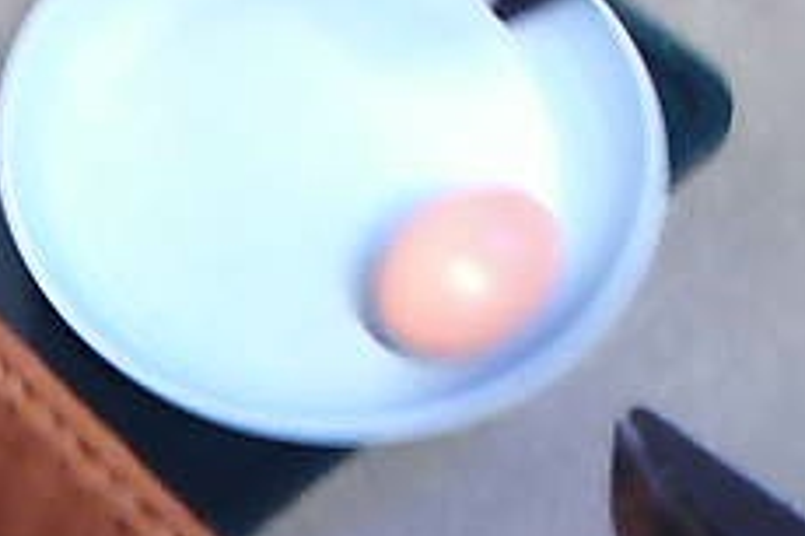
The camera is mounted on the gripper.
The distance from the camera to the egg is 48 cm.
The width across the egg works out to 6 cm.
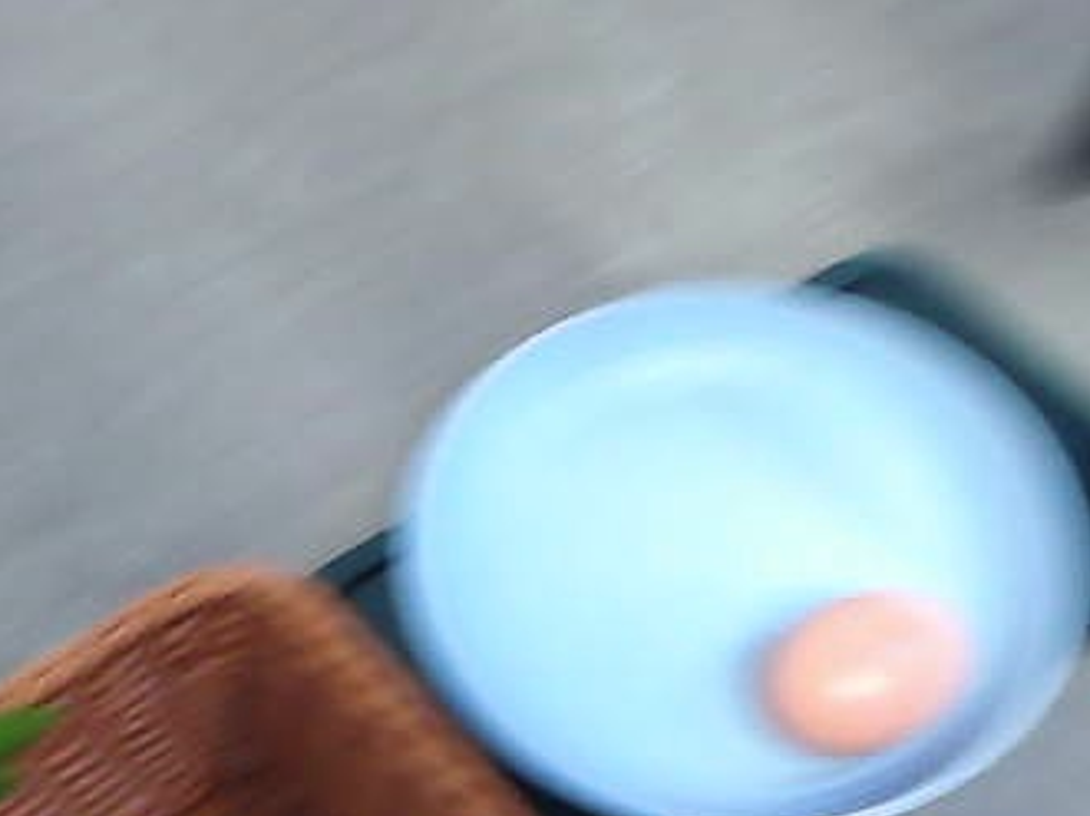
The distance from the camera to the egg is 44 cm.
